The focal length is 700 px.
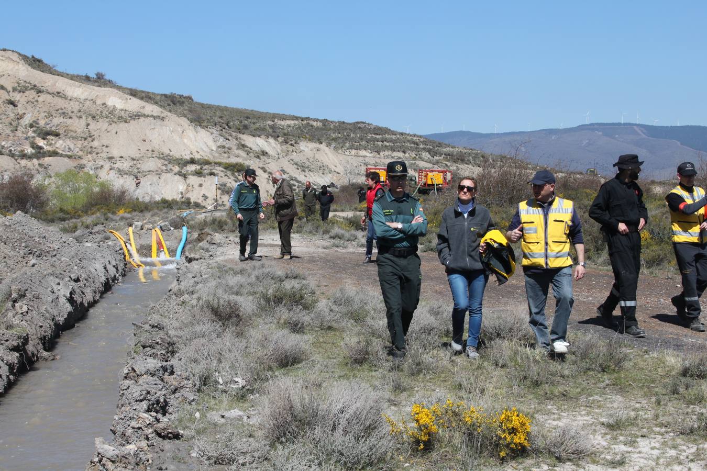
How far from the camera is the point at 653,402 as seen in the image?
5539mm

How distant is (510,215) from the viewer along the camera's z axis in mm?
19578

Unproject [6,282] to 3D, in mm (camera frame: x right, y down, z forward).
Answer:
(-5952, 804, 12023)

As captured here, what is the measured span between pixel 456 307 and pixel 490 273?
526mm

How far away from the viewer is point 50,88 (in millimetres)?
60000

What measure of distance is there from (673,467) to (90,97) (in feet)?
204

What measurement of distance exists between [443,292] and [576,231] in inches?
187

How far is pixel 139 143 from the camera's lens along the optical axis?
178 feet

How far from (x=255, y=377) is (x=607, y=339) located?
3728 mm

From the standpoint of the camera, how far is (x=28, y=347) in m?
8.71

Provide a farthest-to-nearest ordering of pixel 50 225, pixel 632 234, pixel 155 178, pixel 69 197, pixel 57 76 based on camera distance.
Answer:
pixel 57 76
pixel 155 178
pixel 69 197
pixel 50 225
pixel 632 234

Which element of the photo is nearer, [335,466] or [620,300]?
[335,466]

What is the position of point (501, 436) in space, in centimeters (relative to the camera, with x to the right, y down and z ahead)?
(95, 129, 449)

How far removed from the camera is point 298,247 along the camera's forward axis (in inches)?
705

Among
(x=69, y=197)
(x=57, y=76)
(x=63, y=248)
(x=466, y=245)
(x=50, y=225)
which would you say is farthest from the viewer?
(x=57, y=76)

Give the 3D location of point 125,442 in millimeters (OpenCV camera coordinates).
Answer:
(-1697, 1541, 5215)

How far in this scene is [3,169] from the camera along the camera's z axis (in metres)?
44.2

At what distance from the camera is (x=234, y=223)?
25594 mm

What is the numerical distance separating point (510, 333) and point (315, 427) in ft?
10.9

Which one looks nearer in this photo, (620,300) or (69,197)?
(620,300)

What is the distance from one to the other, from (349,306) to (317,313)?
59cm

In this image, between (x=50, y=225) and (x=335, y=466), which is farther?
(x=50, y=225)

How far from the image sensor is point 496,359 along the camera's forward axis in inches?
259
